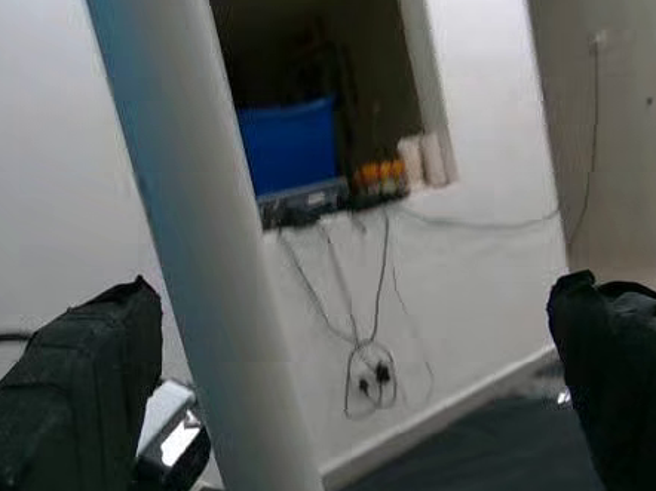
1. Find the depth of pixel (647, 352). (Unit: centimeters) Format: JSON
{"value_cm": 7.7}
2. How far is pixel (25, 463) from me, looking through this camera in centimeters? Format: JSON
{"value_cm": 6.0}
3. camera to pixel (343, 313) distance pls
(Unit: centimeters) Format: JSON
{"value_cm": 160.7}
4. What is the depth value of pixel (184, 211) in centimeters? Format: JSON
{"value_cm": 11.9}
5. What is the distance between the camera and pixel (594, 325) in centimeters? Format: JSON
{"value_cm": 8.9}
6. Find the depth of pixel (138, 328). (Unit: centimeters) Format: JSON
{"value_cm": 9.4}
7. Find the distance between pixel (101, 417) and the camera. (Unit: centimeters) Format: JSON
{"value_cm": 7.5}
